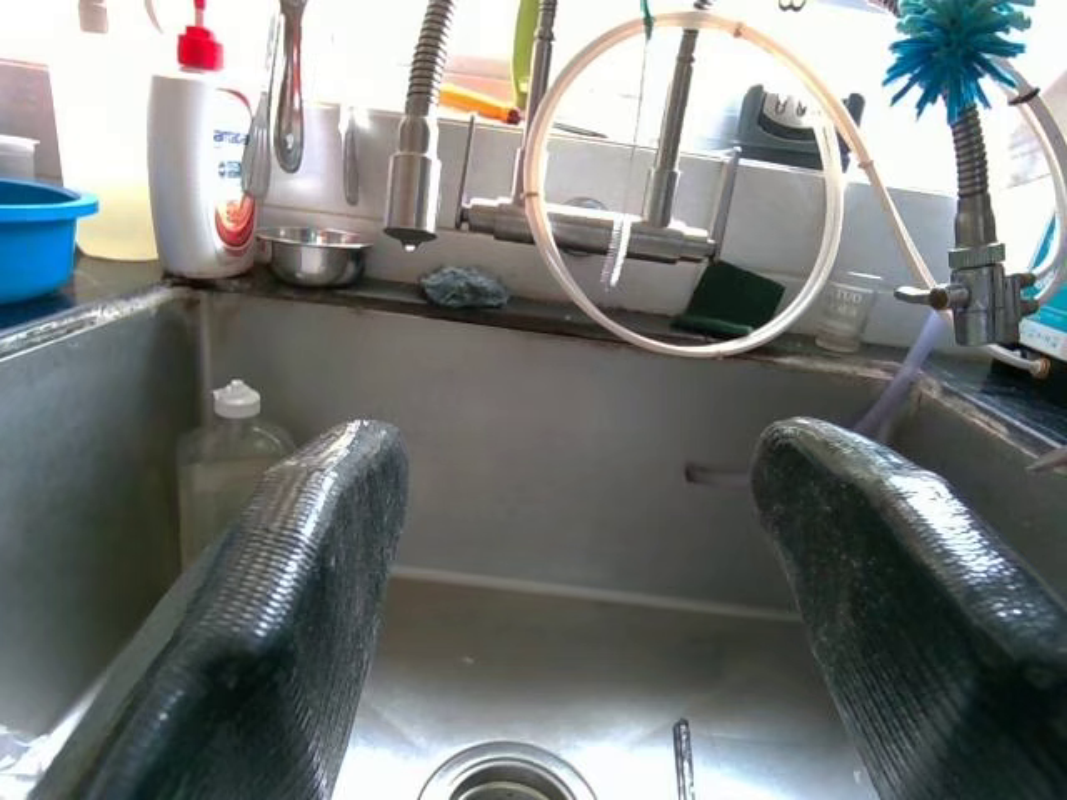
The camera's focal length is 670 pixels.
A vertical line starts at the photo's centre and slides sideways. To cross the blue bowl at <39, 212> before reaching a side edge, which way should it slide, right or left? -> left
Could the gripper sweep through the whole right half of the photo and hit the blue bowl at <39, 212>? -> no
